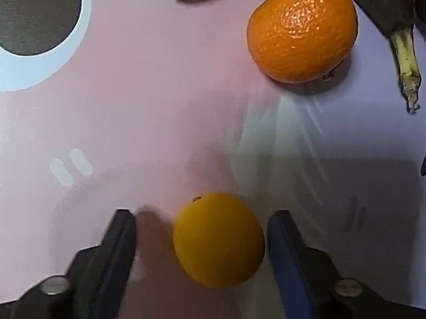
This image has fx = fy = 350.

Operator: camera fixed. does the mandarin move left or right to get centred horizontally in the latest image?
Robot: left
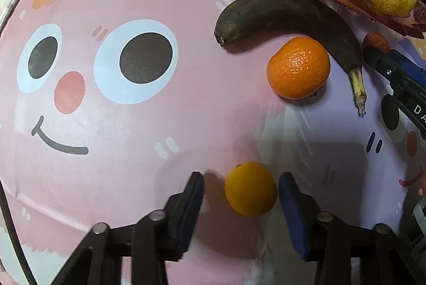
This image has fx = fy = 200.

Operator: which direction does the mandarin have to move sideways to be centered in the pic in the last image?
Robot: left
